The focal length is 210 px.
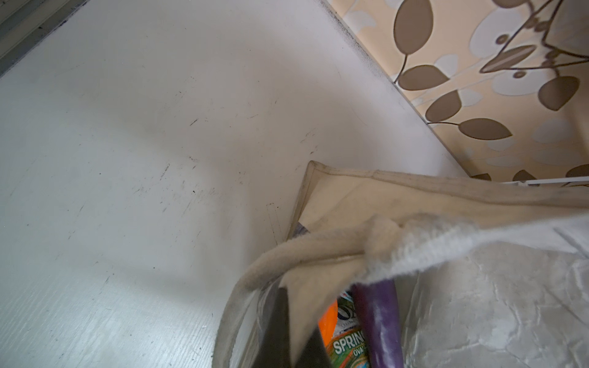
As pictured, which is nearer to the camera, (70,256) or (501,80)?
(70,256)

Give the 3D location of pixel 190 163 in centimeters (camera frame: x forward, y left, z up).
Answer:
(25.5, 13.0, 2.3)

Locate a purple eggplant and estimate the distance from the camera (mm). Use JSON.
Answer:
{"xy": [379, 318], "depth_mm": 255}

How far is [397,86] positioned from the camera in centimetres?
52.7

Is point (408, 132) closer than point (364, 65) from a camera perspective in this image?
No

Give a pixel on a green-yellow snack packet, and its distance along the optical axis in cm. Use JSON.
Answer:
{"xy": [347, 347], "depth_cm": 25.0}

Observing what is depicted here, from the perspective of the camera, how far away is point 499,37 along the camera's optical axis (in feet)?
1.226

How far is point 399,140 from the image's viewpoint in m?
0.482

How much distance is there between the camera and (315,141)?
35.7 centimetres

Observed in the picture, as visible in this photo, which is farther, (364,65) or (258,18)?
(364,65)

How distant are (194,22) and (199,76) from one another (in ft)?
0.238

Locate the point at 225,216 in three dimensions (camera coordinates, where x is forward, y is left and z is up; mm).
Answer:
(269, 90, -40)

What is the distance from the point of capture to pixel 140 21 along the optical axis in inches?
9.68

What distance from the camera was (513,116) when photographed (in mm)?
478

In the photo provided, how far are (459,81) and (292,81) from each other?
396 millimetres

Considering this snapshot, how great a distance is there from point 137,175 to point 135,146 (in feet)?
0.102

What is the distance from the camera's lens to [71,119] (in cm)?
20.6

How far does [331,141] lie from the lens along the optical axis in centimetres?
37.6

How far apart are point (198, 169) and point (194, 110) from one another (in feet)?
0.234
